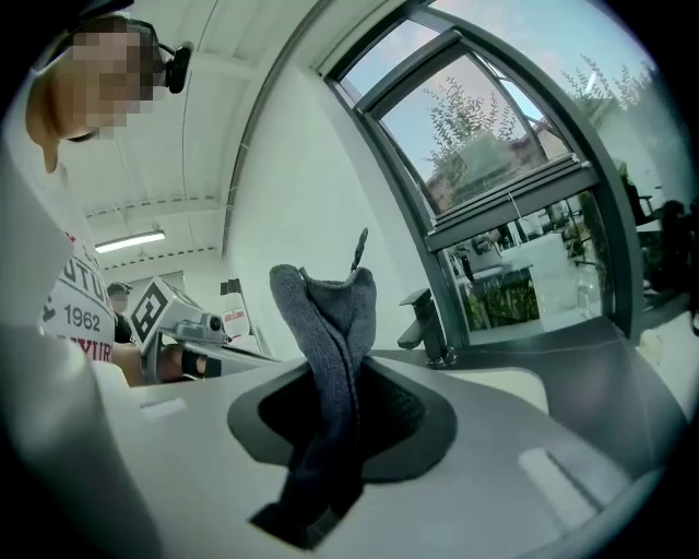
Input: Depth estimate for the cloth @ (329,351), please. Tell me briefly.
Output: The estimated depth of the cloth @ (329,351) from the camera is 8.9 cm.
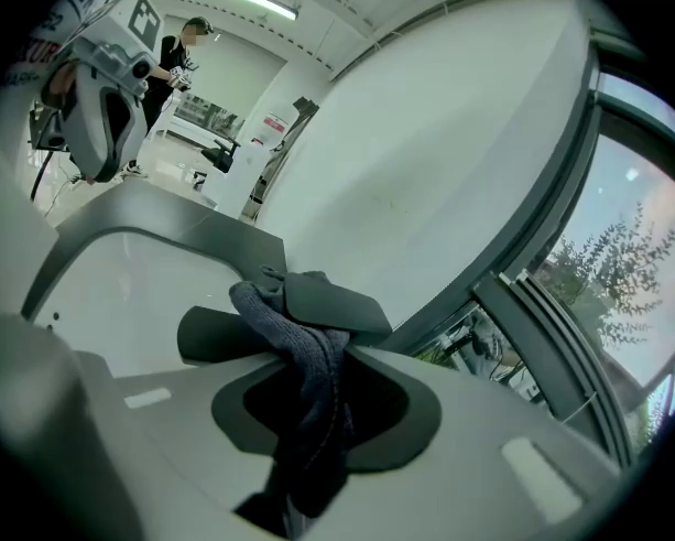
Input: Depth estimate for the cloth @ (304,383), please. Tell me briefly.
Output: The estimated depth of the cloth @ (304,383) from the camera is 8.2 cm.
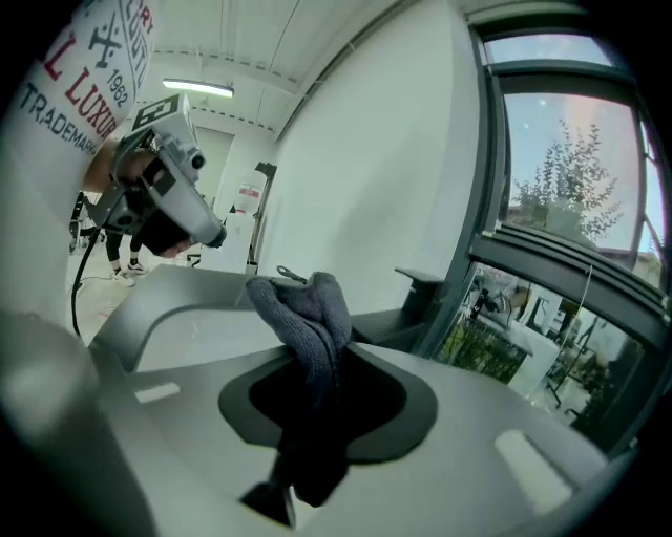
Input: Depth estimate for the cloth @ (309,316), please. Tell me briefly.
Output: The estimated depth of the cloth @ (309,316) from the camera is 10.5 cm.
